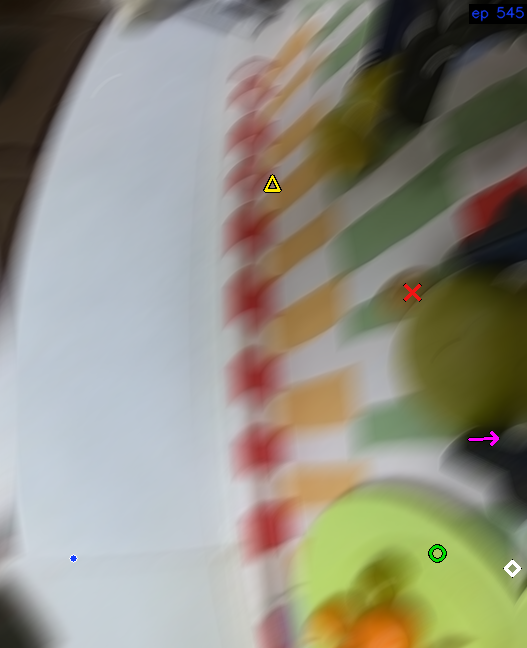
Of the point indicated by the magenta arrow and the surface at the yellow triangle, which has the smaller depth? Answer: The point indicated by the magenta arrow
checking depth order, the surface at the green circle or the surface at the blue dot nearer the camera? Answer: The surface at the green circle
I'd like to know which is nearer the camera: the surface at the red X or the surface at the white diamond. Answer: The surface at the white diamond
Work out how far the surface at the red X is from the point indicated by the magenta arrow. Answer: 13.4 centimeters
